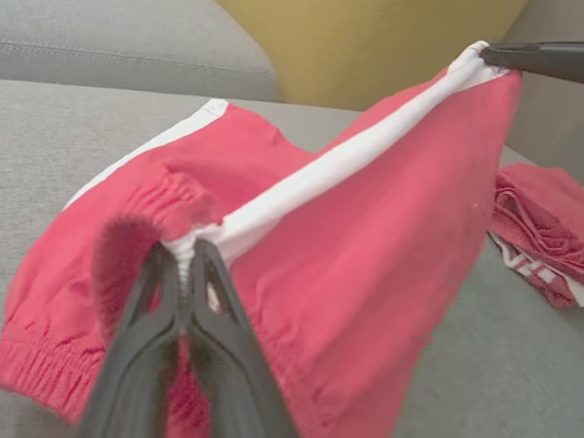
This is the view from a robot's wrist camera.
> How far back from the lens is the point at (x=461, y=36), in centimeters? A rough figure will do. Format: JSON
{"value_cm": 74}
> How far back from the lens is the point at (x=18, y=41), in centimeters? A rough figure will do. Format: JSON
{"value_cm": 44}
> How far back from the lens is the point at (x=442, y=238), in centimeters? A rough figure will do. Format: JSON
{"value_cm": 20}
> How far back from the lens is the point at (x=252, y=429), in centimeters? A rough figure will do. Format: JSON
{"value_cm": 6}
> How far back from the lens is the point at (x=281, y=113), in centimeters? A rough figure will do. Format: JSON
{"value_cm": 48}
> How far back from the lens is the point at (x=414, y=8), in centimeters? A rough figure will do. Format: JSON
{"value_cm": 66}
